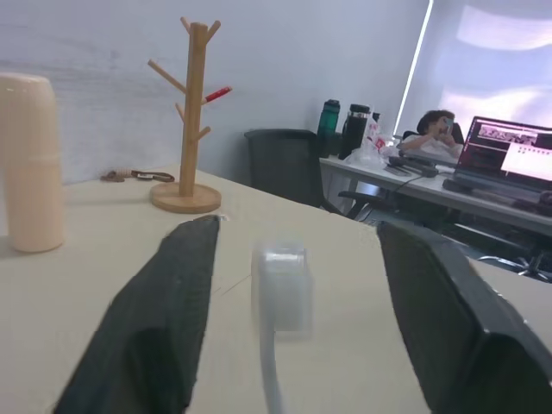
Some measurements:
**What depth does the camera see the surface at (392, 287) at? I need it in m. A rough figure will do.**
0.09

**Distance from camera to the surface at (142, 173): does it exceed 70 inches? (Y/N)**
N

